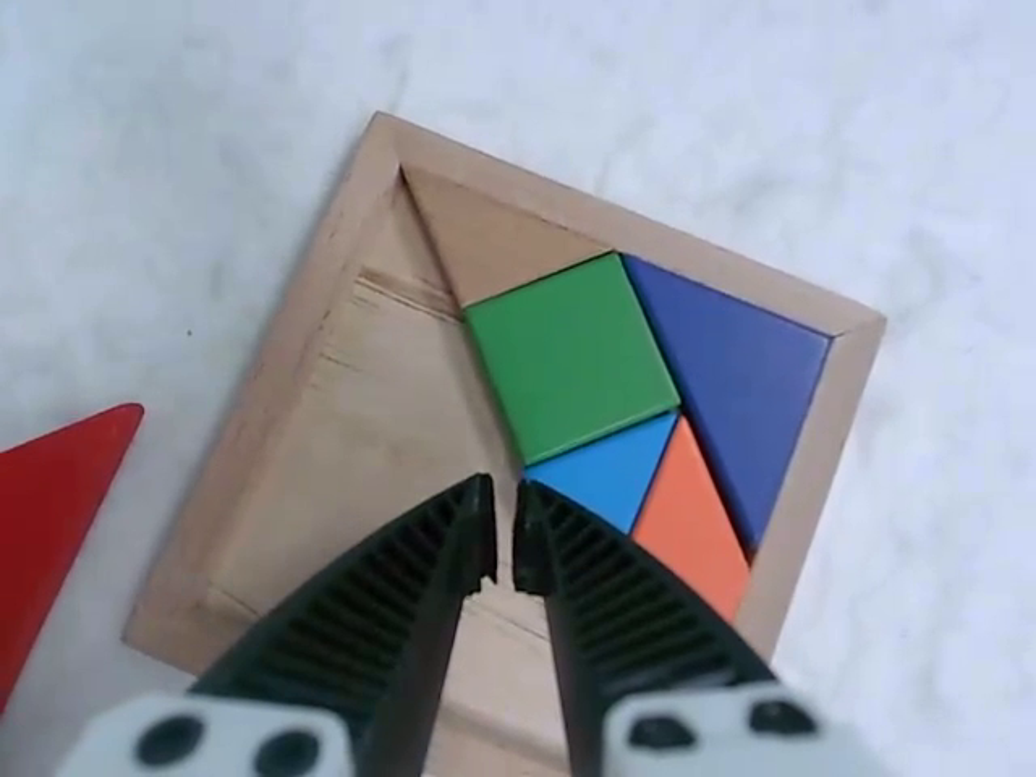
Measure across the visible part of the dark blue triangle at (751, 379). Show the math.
Physical size ≈ 3.3 cm
Endpoints: (685, 408), (831, 346)
Size in the image = √((831 - 685)² + (408 - 346)²) = 159 px
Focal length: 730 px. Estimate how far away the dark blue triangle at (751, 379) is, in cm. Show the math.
Depth = focal length × physical size / size in the image = 730 × 3.3 / 159 = 15.2 cm
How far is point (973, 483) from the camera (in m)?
0.151
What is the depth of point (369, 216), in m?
0.153
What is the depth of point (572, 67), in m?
0.164
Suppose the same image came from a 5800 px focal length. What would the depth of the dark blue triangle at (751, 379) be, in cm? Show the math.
Depth = focal length × physical size / size in the image = 5800 × 3.3 / 159 = 120.4 cm
